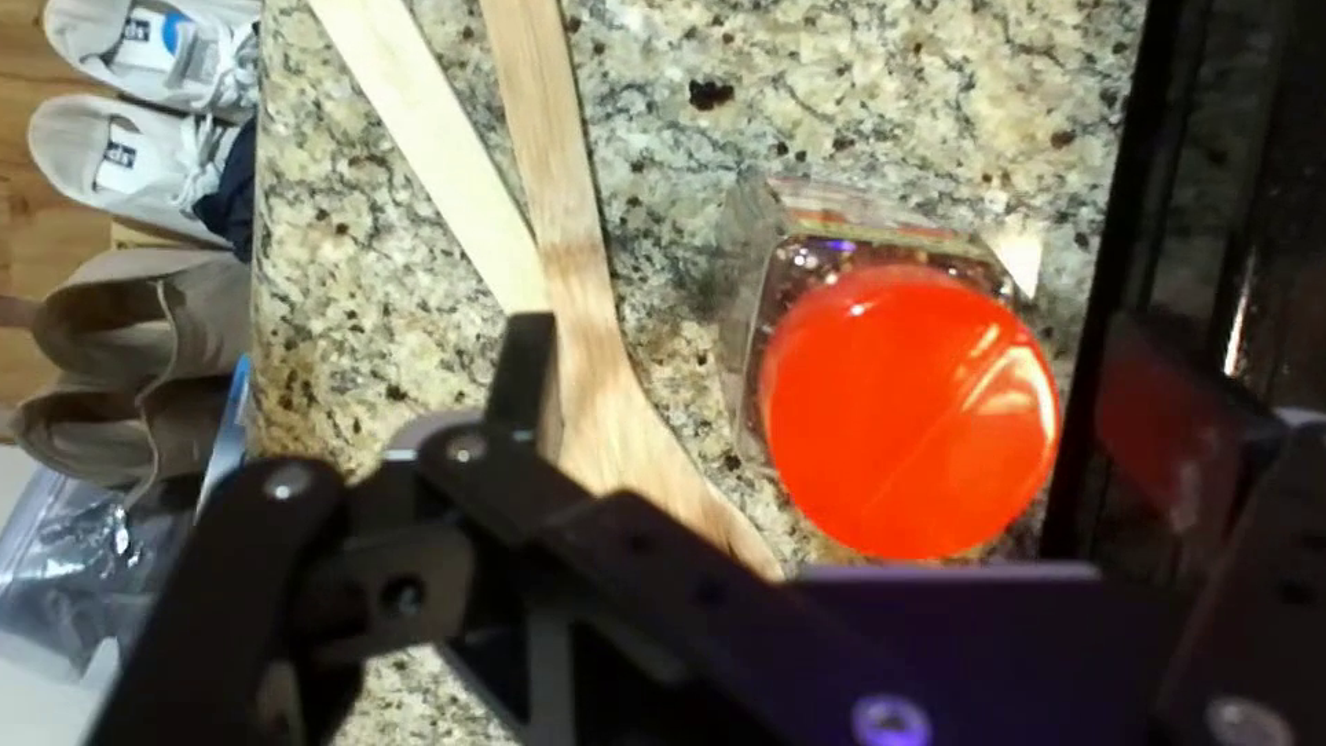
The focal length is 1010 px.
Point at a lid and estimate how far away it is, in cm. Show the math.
Position in the image: (907, 386)
Opposite edges: (841, 275), (975, 545)
Size in the image = √((975 − 841)² + (545 − 275)²) = 301 px
Physical size ≈ 5.7 cm
Depth = focal length × physical size ÷ size in the image = 1010 × 5.7 ÷ 301 = 19.1 cm
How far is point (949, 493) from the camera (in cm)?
18.9
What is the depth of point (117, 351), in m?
0.665
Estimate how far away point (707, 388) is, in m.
0.339
